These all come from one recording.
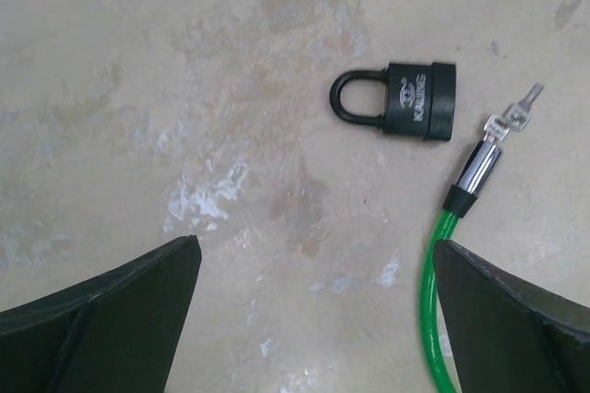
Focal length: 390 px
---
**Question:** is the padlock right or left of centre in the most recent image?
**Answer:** right

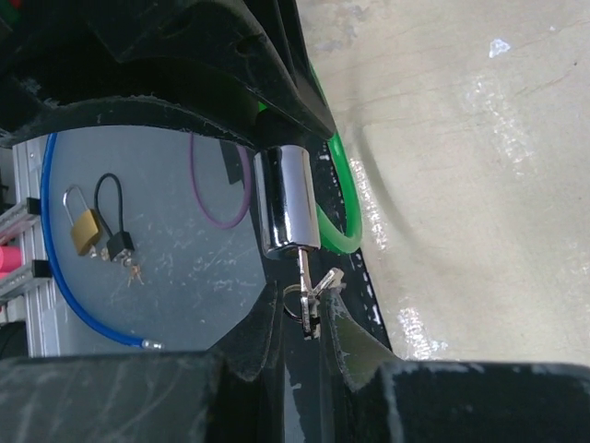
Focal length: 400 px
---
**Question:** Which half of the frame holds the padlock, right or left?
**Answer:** left

